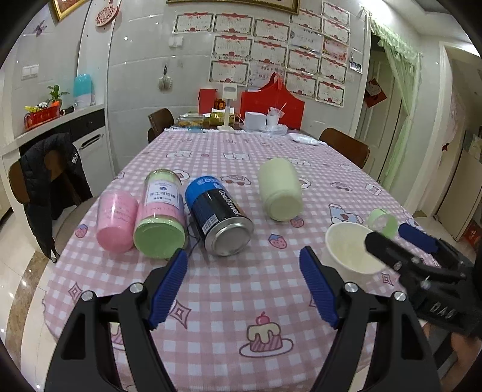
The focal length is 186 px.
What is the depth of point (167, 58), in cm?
94.6
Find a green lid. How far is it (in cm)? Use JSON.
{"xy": [159, 239], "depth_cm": 19.9}
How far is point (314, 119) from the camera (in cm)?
133.6
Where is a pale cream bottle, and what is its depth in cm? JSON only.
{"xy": [280, 190], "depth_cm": 27.9}
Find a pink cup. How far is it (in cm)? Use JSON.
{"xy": [116, 223], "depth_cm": 18.7}
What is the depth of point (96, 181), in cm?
110.1
